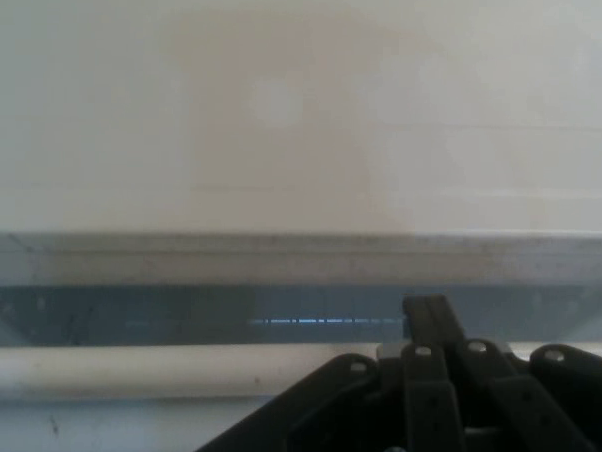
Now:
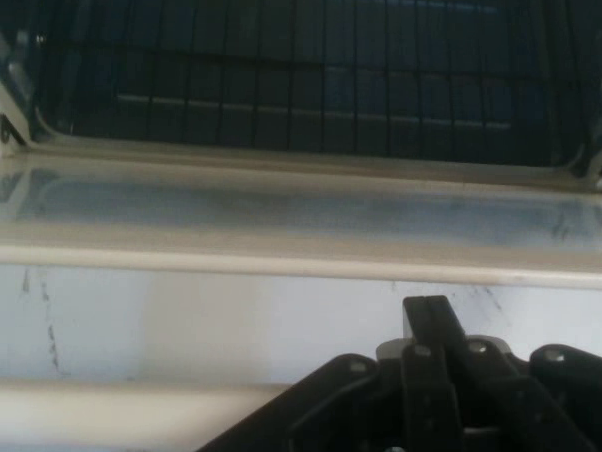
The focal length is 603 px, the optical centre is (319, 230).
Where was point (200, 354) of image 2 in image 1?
out of view
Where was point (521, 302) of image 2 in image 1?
out of view
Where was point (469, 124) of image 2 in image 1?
hidden
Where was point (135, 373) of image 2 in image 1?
out of view
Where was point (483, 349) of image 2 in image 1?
on the gripper
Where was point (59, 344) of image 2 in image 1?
out of view
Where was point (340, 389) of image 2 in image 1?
moved
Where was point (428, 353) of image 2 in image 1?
on the gripper
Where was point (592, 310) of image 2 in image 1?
out of view
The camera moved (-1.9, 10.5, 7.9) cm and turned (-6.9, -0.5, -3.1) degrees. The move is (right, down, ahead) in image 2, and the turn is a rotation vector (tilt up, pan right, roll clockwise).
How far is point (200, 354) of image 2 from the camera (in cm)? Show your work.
In image 1: out of view, so can't triangulate
Depth by eye ≈ 39.2 cm
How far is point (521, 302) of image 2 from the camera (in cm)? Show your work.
In image 1: out of view, so can't triangulate
Depth by eye ≈ 43.1 cm
